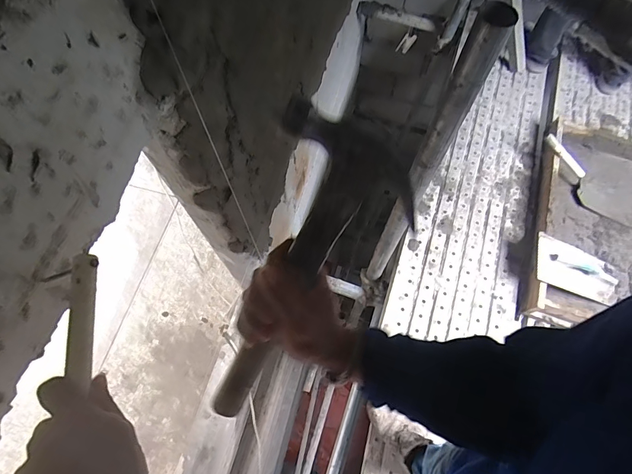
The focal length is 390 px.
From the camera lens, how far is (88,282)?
13.73 inches

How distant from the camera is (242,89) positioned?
0.682 metres

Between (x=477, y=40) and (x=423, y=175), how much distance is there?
11.38 inches

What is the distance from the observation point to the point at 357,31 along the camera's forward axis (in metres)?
1.825

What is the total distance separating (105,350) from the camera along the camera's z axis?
238.5 centimetres

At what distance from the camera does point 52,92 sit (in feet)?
1.109

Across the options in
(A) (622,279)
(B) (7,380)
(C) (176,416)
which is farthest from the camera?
(C) (176,416)

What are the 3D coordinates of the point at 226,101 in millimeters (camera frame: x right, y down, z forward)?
(-153, -231, 656)

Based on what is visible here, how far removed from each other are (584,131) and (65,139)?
1697 mm

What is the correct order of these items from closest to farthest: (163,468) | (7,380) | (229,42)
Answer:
1. (7,380)
2. (229,42)
3. (163,468)

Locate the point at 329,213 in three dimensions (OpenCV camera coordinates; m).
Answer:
(0.011, -0.018, 0.293)

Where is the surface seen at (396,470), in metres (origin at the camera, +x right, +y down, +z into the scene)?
(0.231, 0.671, 1.109)

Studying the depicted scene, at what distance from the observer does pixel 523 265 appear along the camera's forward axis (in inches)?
51.07

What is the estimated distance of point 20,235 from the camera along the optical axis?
1.122 feet

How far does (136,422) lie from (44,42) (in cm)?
239.0

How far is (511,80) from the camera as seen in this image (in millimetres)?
1605

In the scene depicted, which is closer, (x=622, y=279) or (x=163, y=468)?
(x=622, y=279)

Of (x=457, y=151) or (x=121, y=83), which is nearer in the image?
(x=121, y=83)

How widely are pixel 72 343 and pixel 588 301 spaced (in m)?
1.418

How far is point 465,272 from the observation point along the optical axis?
1.277m

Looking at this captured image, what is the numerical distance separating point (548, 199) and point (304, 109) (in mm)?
1294

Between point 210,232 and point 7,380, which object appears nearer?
point 7,380

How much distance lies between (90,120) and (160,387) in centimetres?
233.0
